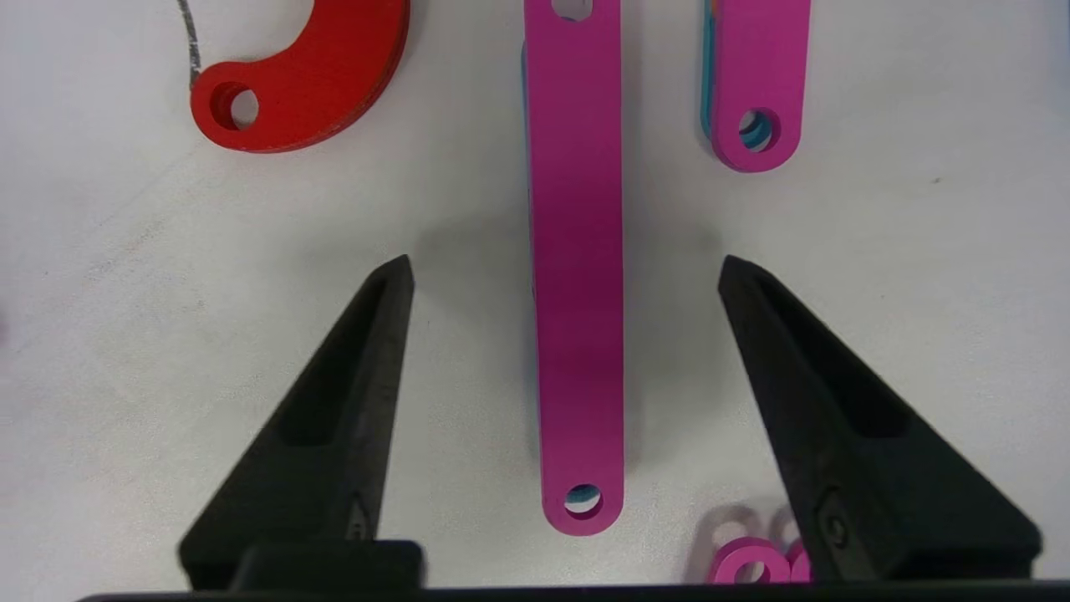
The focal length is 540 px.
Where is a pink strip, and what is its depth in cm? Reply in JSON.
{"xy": [573, 48], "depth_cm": 11.3}
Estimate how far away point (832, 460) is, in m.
0.078
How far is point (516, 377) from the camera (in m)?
0.137
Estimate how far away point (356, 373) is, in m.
0.088
